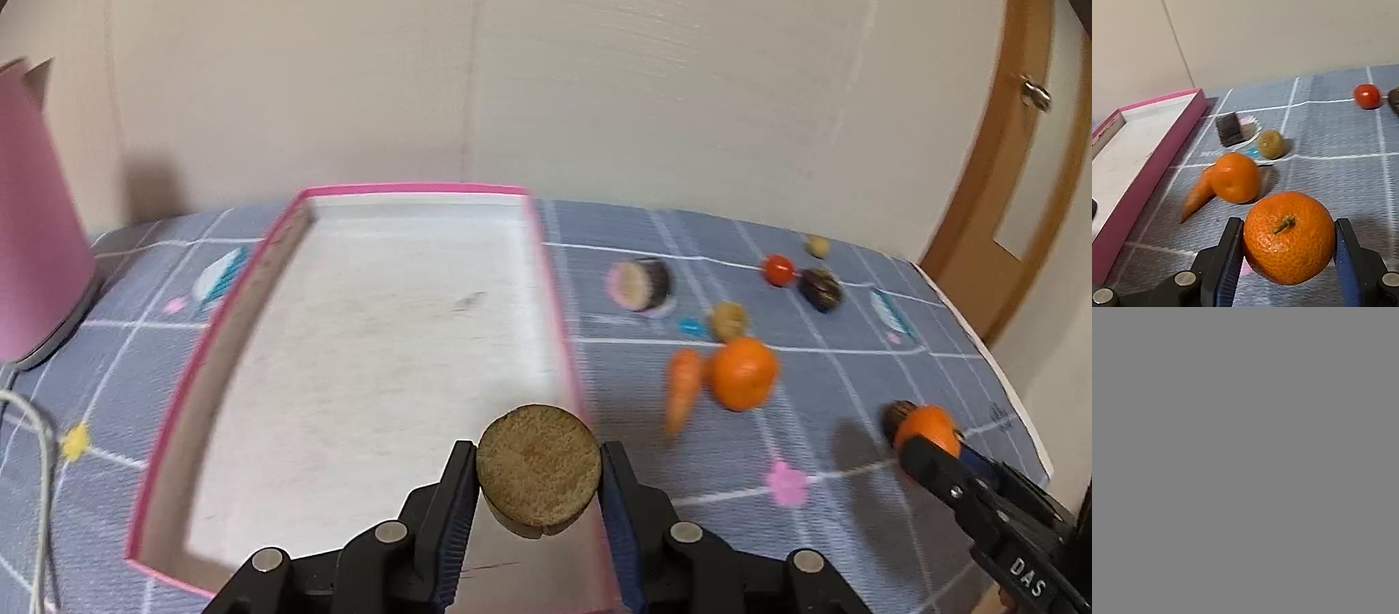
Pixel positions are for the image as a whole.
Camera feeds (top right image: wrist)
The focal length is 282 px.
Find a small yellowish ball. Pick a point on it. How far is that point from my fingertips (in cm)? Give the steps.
Where the fingertips would meet: pixel (1289, 228), depth ≈ 12.9 cm
Small yellowish ball: pixel (1270, 145), depth ≈ 25.3 cm
Forward = object depth - fingertip depth = 25.3 - 12.9 = 12.4 cm
Right of the fingertips ≈ -1.6 cm
Down from the fingertips ≈ -4.2 cm
Straight-line distance = √(forward² + right² + down²) = √(12.4² + (-1.6)² + (-4.2)²) = 13.2 cm
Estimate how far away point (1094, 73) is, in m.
0.45
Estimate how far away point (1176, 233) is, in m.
0.21
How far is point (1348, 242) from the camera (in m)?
0.10
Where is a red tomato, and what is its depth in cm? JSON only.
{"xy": [1367, 96], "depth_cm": 28.6}
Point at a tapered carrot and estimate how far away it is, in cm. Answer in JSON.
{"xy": [1197, 198], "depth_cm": 23.0}
